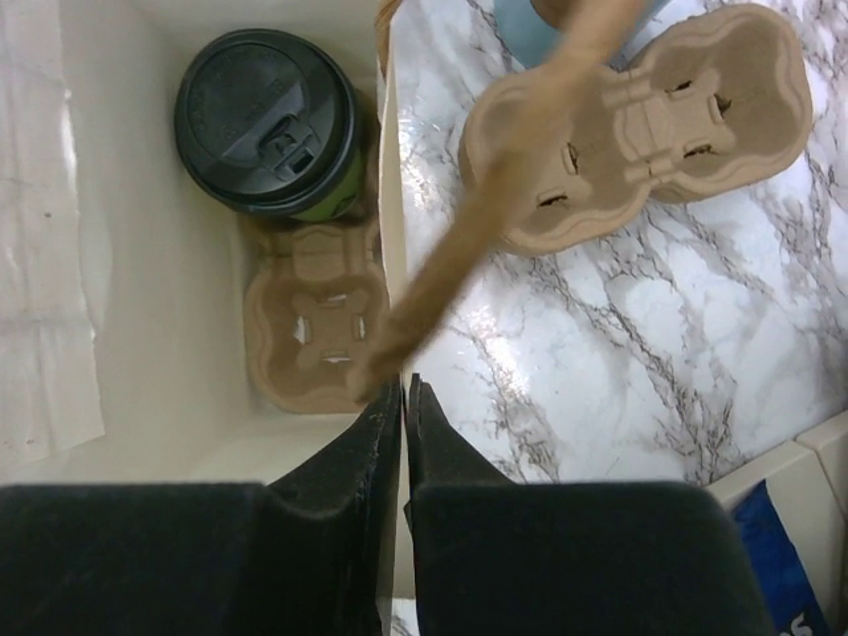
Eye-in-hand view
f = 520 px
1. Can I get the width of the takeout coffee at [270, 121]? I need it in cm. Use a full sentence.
The true width of the takeout coffee at [270, 121] is 8.7 centimetres.
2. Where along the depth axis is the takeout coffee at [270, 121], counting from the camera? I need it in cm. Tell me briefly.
The takeout coffee at [270, 121] sits 24.3 centimetres from the camera.
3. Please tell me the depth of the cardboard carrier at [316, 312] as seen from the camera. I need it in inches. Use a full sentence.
The estimated depth of the cardboard carrier at [316, 312] from the camera is 14.1 inches.
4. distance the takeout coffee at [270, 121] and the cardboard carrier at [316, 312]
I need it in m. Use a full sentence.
The direct distance between the takeout coffee at [270, 121] and the cardboard carrier at [316, 312] works out to 0.145 metres.
